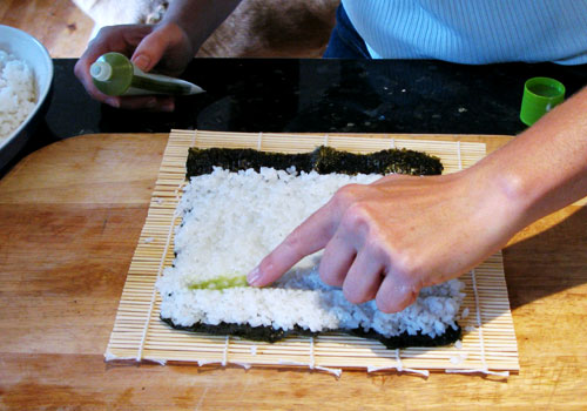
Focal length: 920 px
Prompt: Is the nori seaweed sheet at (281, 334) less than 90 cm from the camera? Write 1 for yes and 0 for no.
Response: 1

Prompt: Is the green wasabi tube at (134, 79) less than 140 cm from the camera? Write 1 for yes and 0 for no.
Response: 1

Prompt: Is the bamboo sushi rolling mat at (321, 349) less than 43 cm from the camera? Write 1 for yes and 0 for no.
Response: 0

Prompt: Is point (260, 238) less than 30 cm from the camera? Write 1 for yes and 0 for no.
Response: 0

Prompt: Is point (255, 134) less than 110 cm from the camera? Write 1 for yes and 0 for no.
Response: 1

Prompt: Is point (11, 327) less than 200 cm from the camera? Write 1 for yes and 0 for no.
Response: 1

